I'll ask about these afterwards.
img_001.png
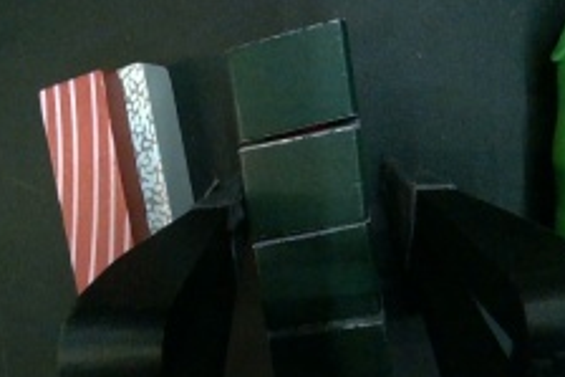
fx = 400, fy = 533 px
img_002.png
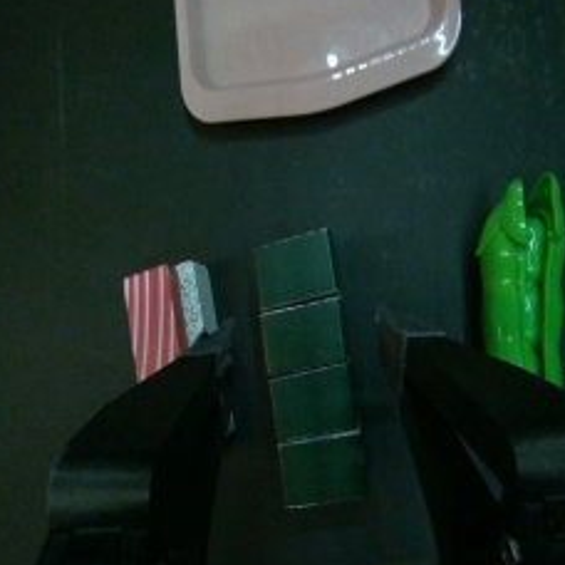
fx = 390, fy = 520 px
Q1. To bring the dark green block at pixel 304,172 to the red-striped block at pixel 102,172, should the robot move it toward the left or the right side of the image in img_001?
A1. left

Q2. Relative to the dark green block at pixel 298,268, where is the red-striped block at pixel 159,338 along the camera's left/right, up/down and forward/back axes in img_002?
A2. 7.0 centimetres left, 2.6 centimetres down, 1.1 centimetres forward

